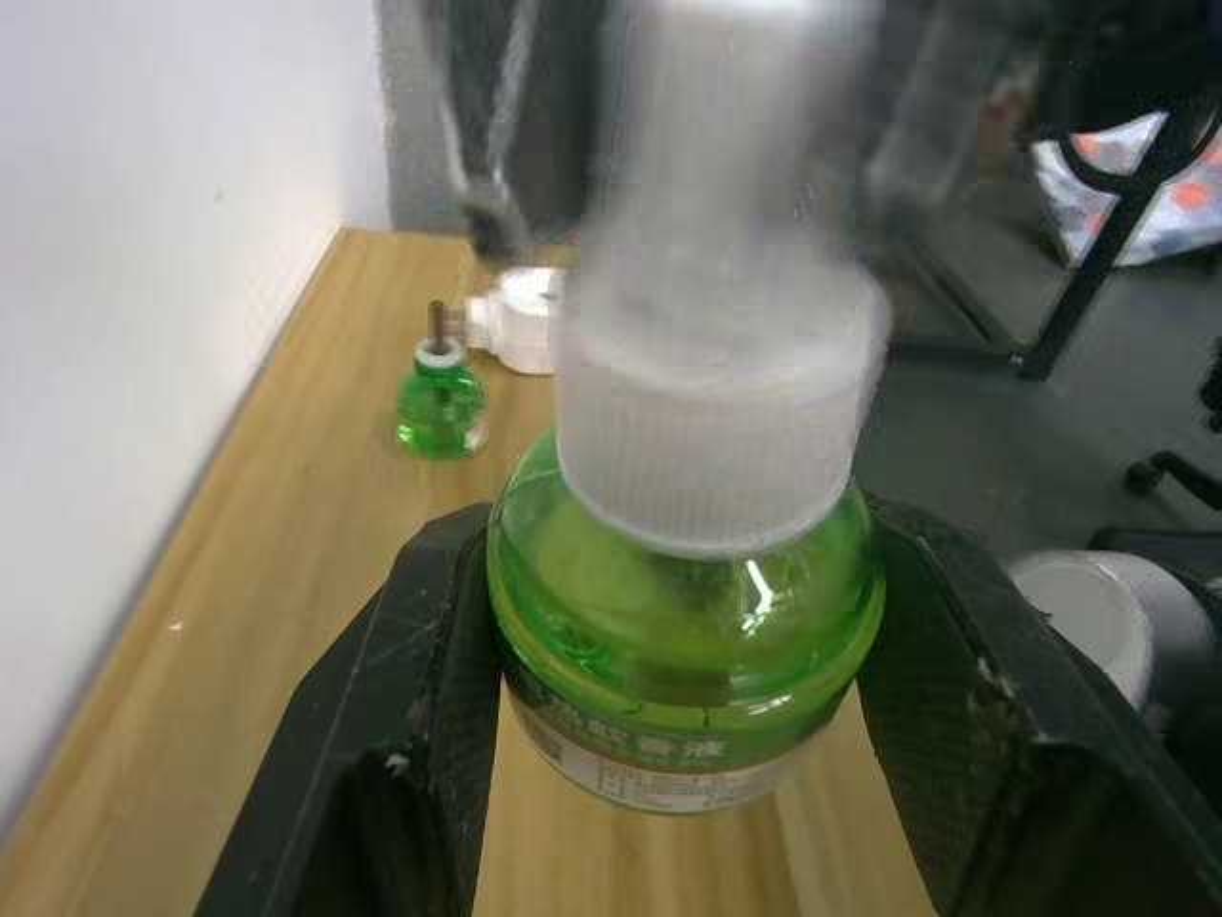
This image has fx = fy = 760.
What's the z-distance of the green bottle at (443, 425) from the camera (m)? Around 0.357 m.
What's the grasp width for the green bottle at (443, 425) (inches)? That'd be about 1.4 in.
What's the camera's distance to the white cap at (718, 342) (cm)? It's 5.3 cm away.
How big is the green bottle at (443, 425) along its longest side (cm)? I'd put the green bottle at (443, 425) at 7.4 cm.
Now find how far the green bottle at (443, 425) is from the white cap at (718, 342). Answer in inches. Approximately 12.4 in.
